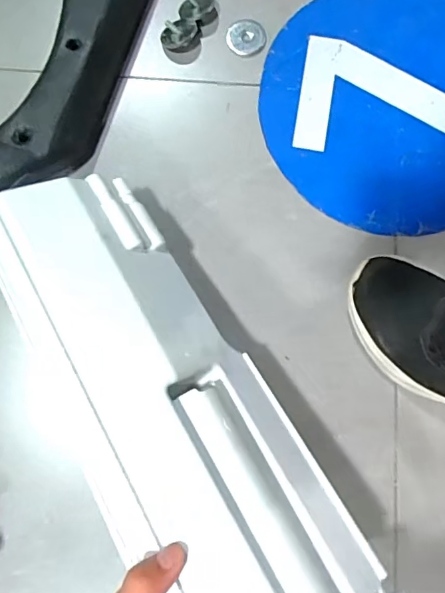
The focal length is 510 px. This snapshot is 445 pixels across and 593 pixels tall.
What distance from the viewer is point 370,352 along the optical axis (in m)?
0.487

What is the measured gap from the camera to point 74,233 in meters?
0.387

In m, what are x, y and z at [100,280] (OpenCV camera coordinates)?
(-0.091, -0.014, 0.380)

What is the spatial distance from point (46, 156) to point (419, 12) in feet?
1.399

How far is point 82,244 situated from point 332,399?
0.924 ft

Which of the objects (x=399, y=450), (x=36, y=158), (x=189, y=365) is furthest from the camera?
(x=399, y=450)

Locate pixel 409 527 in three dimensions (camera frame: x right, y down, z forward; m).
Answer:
(0.173, 0.209, 0.496)

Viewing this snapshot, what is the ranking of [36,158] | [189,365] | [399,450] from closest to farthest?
[189,365]
[36,158]
[399,450]

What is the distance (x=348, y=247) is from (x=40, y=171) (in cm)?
31.0

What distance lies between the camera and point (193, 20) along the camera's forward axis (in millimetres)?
507

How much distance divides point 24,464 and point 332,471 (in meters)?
0.288

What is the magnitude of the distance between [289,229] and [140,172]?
165 mm

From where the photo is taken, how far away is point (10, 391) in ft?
1.637

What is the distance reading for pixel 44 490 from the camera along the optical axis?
49.4cm

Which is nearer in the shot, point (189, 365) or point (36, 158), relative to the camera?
point (189, 365)

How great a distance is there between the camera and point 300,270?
1.695 feet

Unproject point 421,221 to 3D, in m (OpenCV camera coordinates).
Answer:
(0.203, -0.079, 0.509)

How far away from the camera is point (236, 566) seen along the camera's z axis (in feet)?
1.127

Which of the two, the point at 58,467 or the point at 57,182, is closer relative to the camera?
the point at 57,182

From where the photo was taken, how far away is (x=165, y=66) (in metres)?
0.523

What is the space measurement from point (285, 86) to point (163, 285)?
269 millimetres

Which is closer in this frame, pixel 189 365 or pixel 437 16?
pixel 189 365

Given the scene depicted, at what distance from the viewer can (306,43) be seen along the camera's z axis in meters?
0.520
